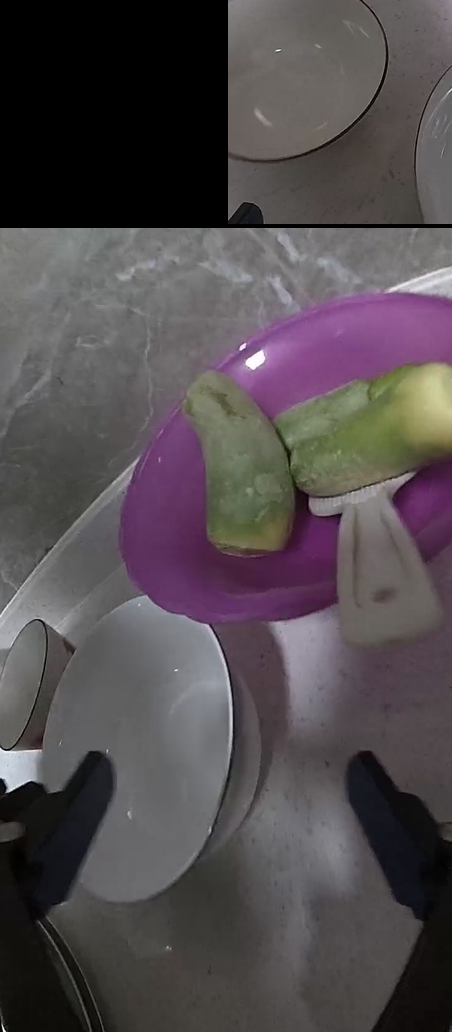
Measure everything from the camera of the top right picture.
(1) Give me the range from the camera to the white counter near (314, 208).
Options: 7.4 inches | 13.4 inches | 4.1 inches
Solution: 7.4 inches
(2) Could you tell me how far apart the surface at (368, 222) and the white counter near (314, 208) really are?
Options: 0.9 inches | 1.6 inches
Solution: 1.6 inches
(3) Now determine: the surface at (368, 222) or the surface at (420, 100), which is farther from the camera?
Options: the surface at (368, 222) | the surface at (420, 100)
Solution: the surface at (420, 100)
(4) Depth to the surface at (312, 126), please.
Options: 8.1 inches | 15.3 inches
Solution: 8.1 inches
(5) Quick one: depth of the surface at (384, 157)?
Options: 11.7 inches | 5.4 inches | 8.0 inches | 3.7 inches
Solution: 8.0 inches
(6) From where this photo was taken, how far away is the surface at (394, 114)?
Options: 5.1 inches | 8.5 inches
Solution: 8.5 inches
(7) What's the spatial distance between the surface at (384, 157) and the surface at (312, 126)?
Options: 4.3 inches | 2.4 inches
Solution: 2.4 inches
